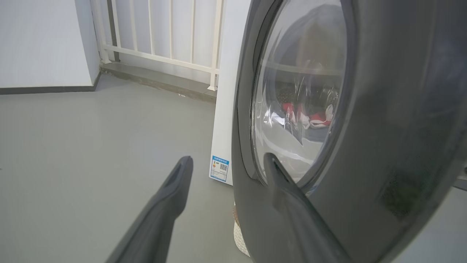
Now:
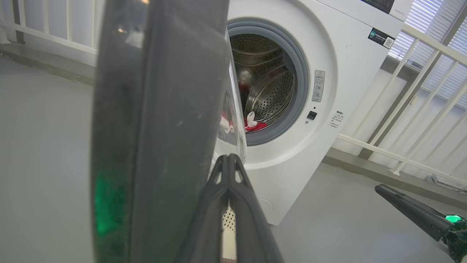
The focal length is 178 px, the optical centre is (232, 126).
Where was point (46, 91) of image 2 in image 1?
[137, 99]
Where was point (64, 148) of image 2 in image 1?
[156, 145]
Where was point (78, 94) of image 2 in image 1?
[160, 99]
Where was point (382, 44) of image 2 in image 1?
out of view
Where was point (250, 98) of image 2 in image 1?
[324, 89]
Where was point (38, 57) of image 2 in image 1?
[128, 71]
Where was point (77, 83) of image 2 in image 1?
[158, 90]
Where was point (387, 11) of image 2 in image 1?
out of view
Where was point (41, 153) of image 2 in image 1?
[140, 149]
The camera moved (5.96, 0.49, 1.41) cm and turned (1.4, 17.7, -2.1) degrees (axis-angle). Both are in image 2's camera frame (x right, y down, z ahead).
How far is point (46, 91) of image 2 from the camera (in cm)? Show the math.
Match in image 1: (137, 99)
Lens distortion: too large to triangulate
Depth by eye ≈ 94.5 cm
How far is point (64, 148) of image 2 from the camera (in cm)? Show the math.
Match in image 1: (156, 145)
Lens distortion: too large to triangulate
Depth by eye ≈ 67.3 cm
